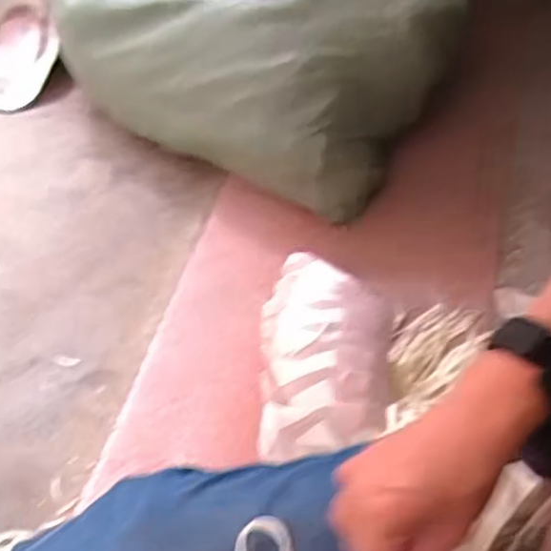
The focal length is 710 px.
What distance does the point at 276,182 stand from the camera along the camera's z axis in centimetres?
123.9

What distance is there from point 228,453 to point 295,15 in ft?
2.321

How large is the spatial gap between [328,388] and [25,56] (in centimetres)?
109.3

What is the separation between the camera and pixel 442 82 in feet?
4.554

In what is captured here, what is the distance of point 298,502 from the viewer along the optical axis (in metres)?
0.438

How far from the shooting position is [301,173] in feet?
4.040

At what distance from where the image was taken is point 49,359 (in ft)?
3.485

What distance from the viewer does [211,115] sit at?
1202 mm

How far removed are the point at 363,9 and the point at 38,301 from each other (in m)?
0.704

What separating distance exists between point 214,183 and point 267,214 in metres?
0.149

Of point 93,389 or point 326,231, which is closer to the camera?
point 93,389

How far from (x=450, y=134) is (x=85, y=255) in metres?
0.751

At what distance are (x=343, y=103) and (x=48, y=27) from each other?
2.244 feet

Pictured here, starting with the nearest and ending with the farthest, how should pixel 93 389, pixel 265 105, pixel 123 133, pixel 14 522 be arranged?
pixel 14 522 < pixel 93 389 < pixel 265 105 < pixel 123 133

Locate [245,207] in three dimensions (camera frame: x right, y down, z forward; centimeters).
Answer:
(-5.4, -11.1, 124.8)

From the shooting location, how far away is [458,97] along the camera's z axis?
4.840 feet

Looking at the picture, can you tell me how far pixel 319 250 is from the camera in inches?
49.79

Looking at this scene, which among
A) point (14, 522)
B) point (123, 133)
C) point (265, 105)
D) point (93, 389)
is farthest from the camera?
point (123, 133)

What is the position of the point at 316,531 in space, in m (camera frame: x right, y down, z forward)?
(0.025, 0.161, 0.424)

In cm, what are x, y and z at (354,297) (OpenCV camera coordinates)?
(10.6, 3.5, 96.9)

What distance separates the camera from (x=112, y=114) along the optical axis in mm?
1484
